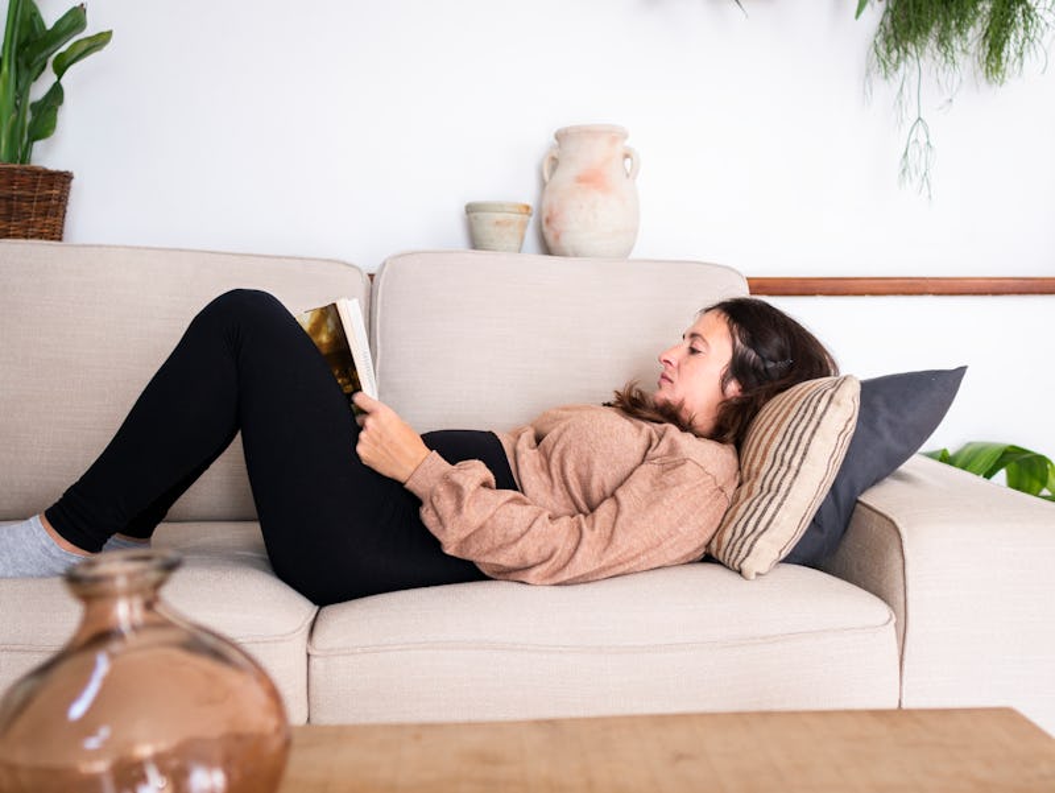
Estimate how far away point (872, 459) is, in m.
1.428
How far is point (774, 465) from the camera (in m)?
1.267
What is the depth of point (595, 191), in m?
2.051
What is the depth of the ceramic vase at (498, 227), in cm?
205.3
